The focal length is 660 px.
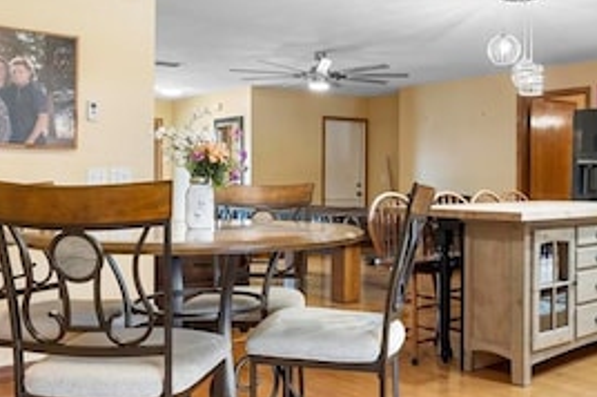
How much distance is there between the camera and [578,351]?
3.97 meters

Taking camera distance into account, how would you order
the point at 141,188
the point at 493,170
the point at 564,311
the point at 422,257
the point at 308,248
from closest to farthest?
the point at 141,188
the point at 308,248
the point at 564,311
the point at 422,257
the point at 493,170

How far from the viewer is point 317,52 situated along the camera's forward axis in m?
6.70

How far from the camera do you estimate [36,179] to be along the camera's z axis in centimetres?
378

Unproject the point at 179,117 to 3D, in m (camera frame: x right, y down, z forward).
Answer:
(-1.86, -1.30, 10.80)

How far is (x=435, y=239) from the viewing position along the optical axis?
410 cm

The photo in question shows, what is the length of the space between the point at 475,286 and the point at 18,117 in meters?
2.63

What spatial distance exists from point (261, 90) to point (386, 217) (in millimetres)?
5076

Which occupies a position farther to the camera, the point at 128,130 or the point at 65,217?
the point at 128,130

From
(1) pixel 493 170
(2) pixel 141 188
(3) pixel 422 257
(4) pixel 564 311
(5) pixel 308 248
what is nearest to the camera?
(2) pixel 141 188

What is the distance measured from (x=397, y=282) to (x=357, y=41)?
451 centimetres

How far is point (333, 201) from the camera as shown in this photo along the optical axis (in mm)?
9709

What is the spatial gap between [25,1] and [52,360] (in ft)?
8.60

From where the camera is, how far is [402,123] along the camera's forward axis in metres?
9.31

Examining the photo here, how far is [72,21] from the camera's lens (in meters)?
3.90

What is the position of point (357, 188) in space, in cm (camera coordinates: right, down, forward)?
(93, -15, 1003)

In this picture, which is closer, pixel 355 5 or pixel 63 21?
pixel 63 21

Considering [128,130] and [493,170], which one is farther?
[493,170]

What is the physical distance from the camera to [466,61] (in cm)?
701

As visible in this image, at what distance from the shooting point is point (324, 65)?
6353 millimetres

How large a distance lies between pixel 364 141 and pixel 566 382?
6907 mm

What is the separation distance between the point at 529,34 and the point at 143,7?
3.24 metres

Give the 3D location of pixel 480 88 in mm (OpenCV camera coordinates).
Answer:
(2253, -1355, 7990)
